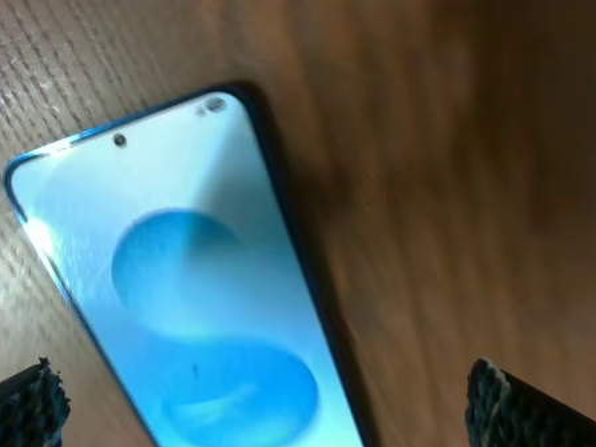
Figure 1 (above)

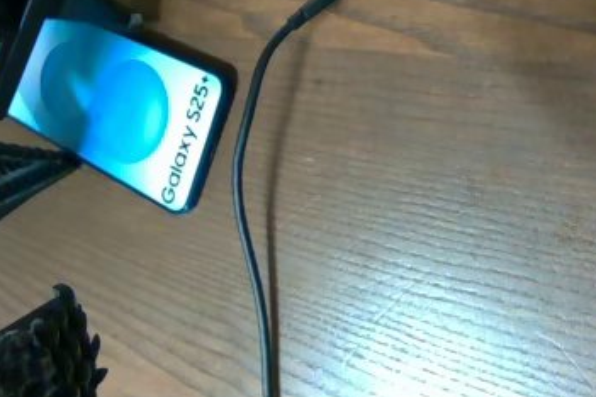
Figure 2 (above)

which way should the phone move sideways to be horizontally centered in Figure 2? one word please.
Right.

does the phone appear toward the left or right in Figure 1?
Left.

